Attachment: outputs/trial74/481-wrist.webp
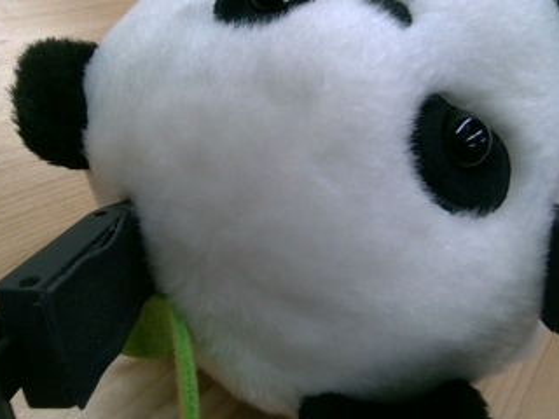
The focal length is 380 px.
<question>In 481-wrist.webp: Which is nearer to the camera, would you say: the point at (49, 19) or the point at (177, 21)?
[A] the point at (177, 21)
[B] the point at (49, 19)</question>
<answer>A</answer>
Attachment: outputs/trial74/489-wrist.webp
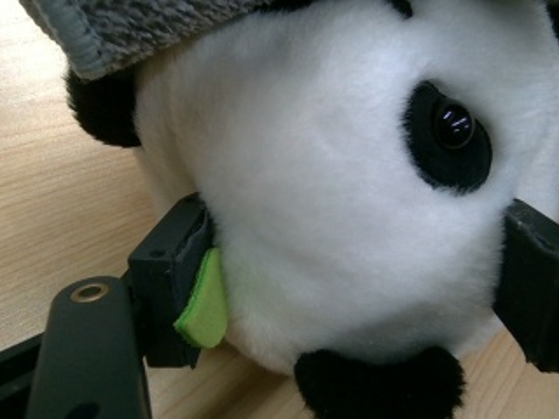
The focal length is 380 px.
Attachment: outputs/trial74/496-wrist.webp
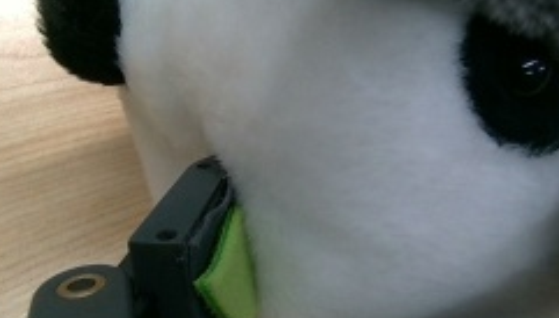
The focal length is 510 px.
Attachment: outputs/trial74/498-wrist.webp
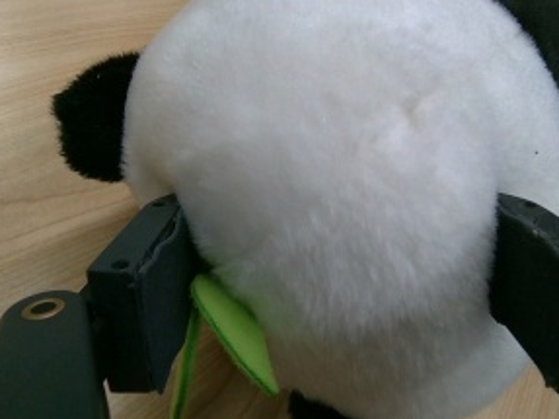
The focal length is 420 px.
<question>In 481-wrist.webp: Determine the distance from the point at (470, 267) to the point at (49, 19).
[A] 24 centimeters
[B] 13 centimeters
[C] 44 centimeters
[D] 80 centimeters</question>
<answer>A</answer>
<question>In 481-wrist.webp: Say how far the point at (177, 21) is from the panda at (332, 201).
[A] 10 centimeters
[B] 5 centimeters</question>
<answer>B</answer>
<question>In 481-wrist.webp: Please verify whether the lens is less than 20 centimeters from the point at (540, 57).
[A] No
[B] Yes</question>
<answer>B</answer>
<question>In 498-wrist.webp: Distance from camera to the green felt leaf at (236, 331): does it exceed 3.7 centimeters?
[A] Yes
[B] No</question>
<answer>A</answer>
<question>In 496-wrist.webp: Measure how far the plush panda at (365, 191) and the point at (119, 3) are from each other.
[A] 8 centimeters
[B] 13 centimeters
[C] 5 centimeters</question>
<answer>A</answer>
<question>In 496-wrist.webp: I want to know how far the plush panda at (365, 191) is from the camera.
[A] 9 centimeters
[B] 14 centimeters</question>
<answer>A</answer>
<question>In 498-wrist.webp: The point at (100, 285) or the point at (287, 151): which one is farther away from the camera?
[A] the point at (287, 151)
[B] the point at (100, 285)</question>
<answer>A</answer>
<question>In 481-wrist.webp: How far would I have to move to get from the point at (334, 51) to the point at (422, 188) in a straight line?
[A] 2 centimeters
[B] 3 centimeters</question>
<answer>B</answer>
